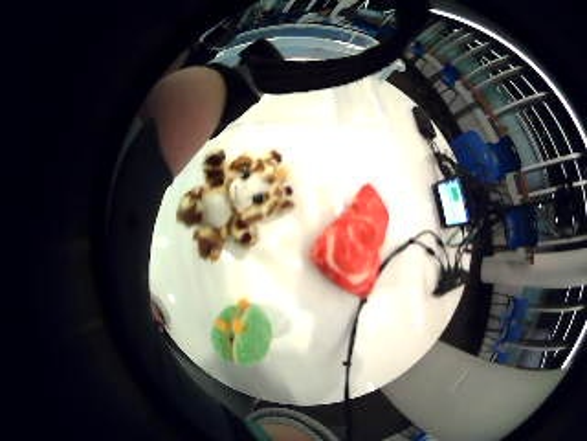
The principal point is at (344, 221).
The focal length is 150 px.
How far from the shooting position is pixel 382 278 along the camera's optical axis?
10.46 inches

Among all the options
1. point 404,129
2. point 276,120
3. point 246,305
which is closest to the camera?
point 246,305

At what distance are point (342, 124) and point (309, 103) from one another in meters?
0.094

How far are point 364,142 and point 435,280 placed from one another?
1.246 feet

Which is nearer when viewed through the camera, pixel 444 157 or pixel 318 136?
pixel 318 136

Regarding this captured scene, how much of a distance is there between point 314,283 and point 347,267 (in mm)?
68

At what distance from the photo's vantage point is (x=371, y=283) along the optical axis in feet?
0.666

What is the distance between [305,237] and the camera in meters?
0.226

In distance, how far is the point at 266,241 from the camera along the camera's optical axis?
203 millimetres

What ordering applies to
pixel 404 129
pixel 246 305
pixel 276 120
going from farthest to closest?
1. pixel 404 129
2. pixel 276 120
3. pixel 246 305

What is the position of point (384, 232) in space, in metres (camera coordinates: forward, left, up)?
(0.227, -0.062, -0.016)

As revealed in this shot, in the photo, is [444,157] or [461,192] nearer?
[461,192]

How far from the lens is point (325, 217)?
0.800 ft

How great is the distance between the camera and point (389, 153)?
12.94 inches

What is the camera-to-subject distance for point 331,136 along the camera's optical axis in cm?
27.4

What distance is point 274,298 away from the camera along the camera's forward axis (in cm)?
19.2

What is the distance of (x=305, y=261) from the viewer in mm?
220

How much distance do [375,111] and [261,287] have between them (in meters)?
0.490

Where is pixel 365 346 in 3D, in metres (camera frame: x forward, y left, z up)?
(0.228, -0.043, -0.244)

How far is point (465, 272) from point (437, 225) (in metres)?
0.156

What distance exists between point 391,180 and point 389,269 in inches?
7.35

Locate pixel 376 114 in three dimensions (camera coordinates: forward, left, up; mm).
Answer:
(344, -92, 301)

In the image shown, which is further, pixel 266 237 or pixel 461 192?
pixel 461 192
